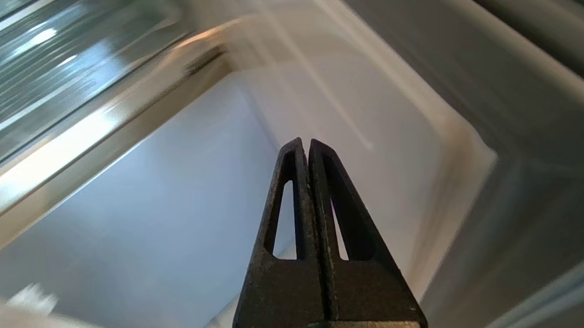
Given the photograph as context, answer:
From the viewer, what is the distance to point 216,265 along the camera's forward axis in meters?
0.953

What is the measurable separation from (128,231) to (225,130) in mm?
267

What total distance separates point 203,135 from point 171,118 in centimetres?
8.0

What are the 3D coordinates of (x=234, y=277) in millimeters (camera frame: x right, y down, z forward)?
(-168, 331, 1056)

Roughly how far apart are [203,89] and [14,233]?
0.373 meters

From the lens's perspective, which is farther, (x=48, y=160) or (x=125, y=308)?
(x=125, y=308)

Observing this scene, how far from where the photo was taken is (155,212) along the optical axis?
2.287 feet

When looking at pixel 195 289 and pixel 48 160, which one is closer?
pixel 48 160

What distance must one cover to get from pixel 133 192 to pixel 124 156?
0.081 m

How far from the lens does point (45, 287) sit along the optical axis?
60.6 cm

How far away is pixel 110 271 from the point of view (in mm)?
694

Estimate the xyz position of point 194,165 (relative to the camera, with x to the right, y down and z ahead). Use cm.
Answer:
(-19.3, 0.2, 70.7)

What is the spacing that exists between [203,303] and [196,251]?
23.7 cm

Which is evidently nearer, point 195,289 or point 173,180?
point 173,180

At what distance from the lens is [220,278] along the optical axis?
3.295 ft

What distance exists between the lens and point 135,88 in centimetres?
60.2

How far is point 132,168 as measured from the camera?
23.87 inches

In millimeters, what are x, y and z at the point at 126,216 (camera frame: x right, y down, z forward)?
(-303, 95, 651)

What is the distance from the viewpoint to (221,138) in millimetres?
722

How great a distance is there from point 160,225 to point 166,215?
25 mm

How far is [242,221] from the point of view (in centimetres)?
93.5
